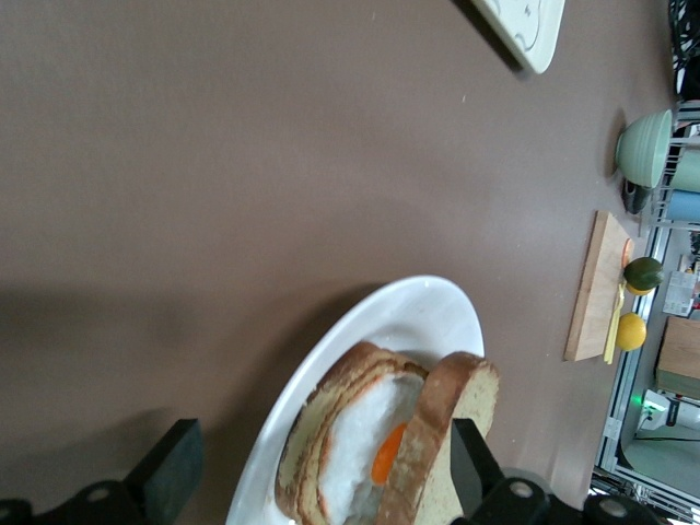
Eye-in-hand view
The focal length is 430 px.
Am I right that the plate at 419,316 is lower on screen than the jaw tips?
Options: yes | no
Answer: no
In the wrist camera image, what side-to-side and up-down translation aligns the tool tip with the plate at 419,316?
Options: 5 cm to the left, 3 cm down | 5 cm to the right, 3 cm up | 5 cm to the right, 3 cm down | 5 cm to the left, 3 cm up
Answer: 5 cm to the right, 3 cm up
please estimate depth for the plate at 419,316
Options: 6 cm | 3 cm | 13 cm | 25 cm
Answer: 25 cm
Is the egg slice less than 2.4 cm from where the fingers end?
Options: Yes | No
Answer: No
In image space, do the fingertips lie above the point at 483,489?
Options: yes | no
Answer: yes
